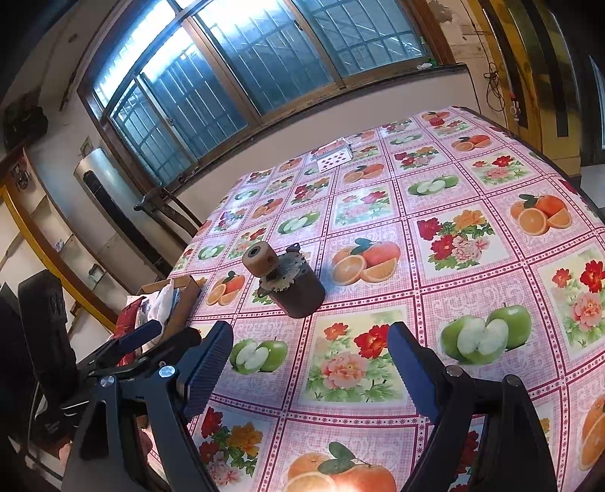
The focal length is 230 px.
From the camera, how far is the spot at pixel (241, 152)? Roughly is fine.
The estimated depth of the spot at pixel (241, 152) from the camera is 1.4 meters.
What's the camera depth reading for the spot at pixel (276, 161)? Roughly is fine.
The spot at pixel (276, 161) is at a depth of 1.4 meters.
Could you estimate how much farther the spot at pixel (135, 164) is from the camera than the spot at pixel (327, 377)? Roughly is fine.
The depth gap between the spot at pixel (327, 377) and the farther spot at pixel (135, 164) is 1.5 meters.
